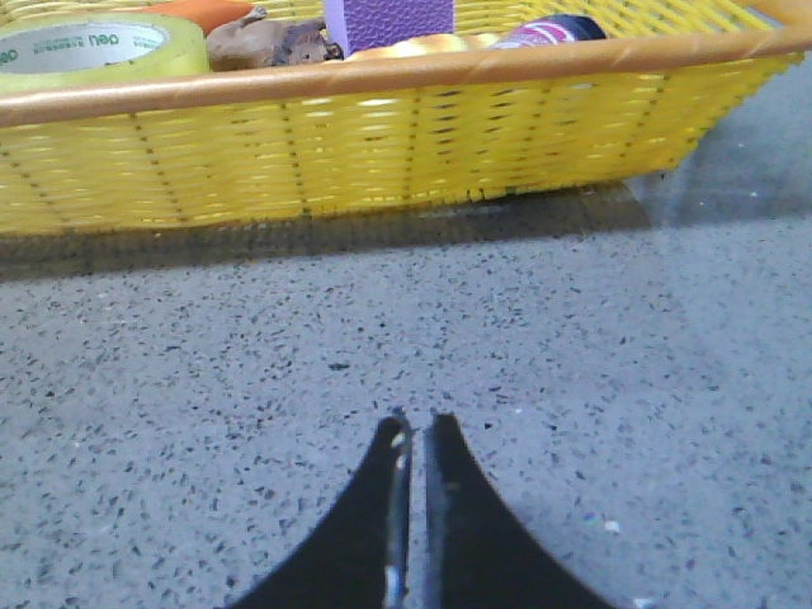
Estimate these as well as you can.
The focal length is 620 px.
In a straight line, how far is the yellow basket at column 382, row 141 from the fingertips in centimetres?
12.5
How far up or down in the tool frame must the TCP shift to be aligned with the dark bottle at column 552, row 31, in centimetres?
up by 8.1
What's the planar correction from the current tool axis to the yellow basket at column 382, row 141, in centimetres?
left by 0.9, up by 4.5
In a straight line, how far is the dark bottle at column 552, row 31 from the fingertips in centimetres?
21.2
